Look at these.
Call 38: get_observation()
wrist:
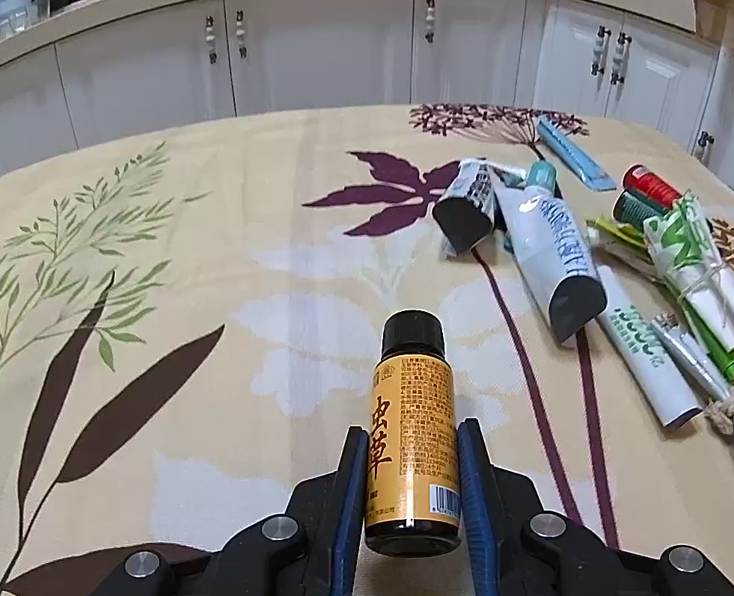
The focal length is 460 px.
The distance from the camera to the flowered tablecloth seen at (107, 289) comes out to 21.8 cm.
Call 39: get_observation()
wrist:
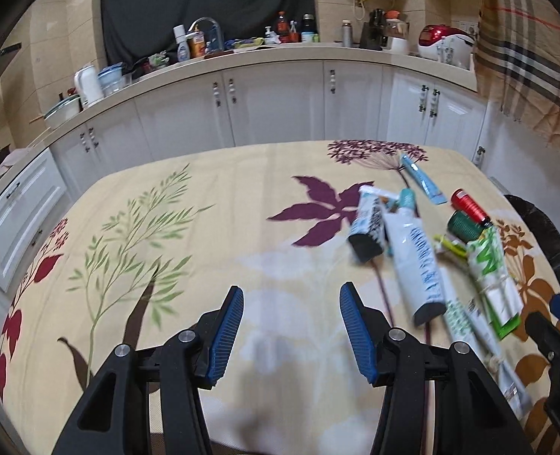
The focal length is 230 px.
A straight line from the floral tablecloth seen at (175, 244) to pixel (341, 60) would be 103.4 cm long.
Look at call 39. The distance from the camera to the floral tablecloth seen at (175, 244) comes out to 21.7 cm.
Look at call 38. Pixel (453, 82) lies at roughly 108.9 cm from the camera.
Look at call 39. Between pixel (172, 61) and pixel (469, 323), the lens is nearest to pixel (469, 323).
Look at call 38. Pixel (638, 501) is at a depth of 12.3 cm.
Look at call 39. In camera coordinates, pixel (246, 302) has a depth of 16.6 cm.
